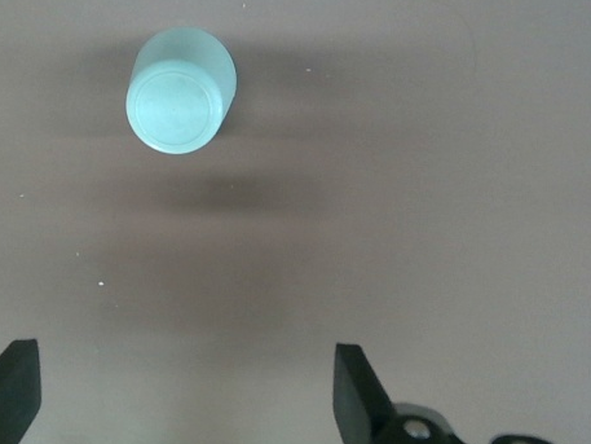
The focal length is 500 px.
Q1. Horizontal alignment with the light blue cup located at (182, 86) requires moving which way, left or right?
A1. Left.

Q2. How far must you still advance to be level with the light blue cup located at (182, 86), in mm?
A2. ~130 millimetres.

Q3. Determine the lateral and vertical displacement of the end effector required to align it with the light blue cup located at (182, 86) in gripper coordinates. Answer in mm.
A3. Left by 11 millimetres and up by 94 millimetres.

